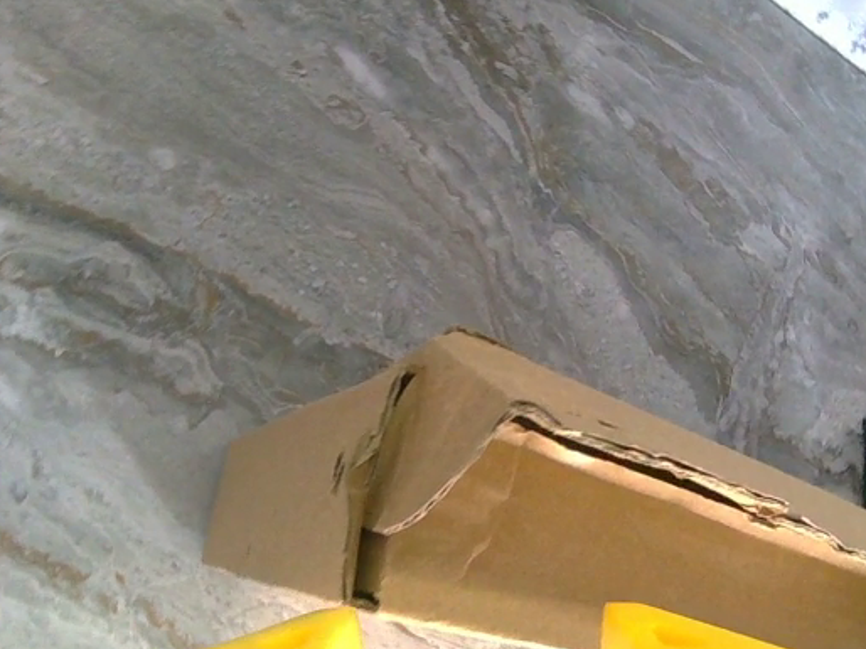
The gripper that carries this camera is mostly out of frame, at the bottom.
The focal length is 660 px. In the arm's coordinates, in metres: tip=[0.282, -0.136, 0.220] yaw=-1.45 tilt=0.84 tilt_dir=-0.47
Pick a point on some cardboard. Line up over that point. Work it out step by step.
Cardboard: pixel (679, 521)
Spot straight below the gripper: (218, 579)
Gap right in the image ≈ 0.090 m
Gap up in the image ≈ 0.018 m
Image right, in the arm's axes = (cos(yaw), sin(yaw)) = (cos(-1.45), sin(-1.45)) = (0.121, -0.993)
Image up, in the arm's axes = (-sin(yaw), cos(yaw)) = (0.993, 0.121)
Move = gap right × image right + gap up × image up = 0.090 × (0.121, -0.993) + 0.018 × (0.993, 0.121) = (0.029, -0.087) m
Target = tip + move = (0.282, -0.136) + (0.029, -0.087) = (0.311, -0.223) m
Length of the move = √(0.029² + (-0.087)²) = 0.092 m
Lined up already (within 0.02 m)? 0.092 ≥ 0.02, so no
